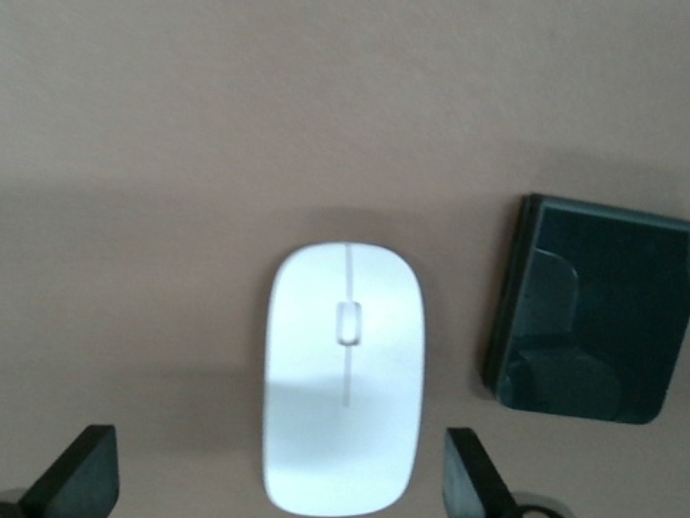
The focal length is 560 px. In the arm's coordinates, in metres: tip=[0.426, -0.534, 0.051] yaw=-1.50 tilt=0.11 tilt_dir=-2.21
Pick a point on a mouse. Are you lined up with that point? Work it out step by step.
Mouse: at (345, 360)
Where the gripper would land: (278, 408)
Gap right in the picture ≈ 0.024 m
Gap up in the picture ≈ 0.017 m
Picture right, in the arm's axes = (cos(yaw), sin(yaw)) = (cos(-1.50), sin(-1.50)) = (0.071, -0.997)
Picture up, in the arm's axes = (-sin(yaw), cos(yaw)) = (0.997, 0.071)
Move = gap right × picture right + gap up × picture up = 0.024 × (0.071, -0.997) + 0.017 × (0.997, 0.071) = (0.019, -0.023) m
Target = tip + move = (0.426, -0.534) + (0.019, -0.023) = (0.445, -0.557) m
Distance to move = √(0.019² + (-0.023)²) = 0.030 m
Lined up (within 0.02 m)? 0.030 ≥ 0.02, so no
